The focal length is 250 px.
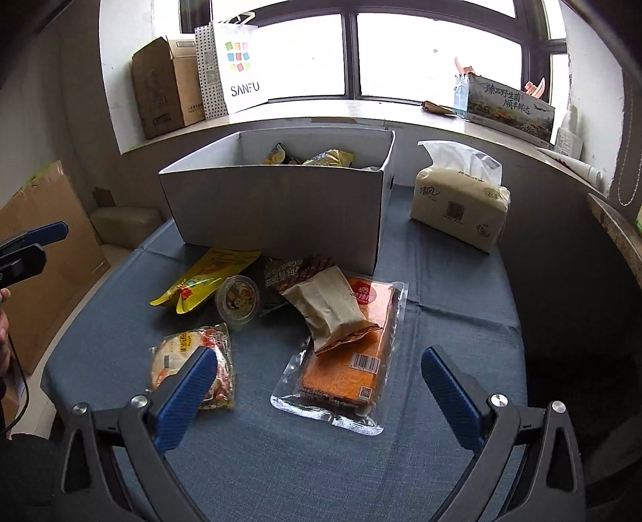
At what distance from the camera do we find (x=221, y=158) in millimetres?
377

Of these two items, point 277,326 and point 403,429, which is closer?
point 403,429

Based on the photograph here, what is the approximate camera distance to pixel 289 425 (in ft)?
0.53

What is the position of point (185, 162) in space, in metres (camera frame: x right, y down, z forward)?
(-0.197, -0.174, 0.305)

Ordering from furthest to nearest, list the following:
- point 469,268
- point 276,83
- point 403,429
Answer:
1. point 276,83
2. point 469,268
3. point 403,429

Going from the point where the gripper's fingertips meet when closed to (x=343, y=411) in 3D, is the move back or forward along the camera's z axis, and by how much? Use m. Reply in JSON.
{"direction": "forward", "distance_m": 0.036}

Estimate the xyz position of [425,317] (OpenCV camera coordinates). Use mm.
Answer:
(106, 39, 223)

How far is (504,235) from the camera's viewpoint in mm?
408

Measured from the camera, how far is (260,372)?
19.6 cm

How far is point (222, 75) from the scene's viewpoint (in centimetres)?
58.8

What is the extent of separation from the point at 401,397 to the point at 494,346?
0.11 meters

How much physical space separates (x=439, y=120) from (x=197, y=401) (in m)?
0.63

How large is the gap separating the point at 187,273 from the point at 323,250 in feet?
0.57

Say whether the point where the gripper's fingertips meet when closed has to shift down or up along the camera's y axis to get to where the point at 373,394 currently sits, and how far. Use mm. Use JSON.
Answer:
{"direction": "down", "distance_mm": 53}

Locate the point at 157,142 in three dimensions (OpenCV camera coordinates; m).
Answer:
(-0.481, -0.407, 0.546)

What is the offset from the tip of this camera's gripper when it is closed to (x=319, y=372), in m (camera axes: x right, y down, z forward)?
(0.001, 0.036, 0.052)

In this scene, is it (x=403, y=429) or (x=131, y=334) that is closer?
(x=403, y=429)

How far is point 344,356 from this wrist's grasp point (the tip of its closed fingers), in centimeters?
6.8

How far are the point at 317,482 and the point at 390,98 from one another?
1.08m

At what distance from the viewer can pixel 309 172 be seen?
20.6cm

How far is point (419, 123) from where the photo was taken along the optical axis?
0.35m

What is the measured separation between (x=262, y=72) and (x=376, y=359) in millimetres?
1150

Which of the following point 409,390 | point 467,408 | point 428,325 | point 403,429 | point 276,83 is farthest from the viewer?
point 276,83

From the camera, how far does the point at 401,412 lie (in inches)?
6.37

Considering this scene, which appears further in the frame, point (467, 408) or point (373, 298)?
point (373, 298)

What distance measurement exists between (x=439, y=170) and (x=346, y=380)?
0.30m

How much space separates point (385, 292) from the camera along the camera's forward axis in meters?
0.23
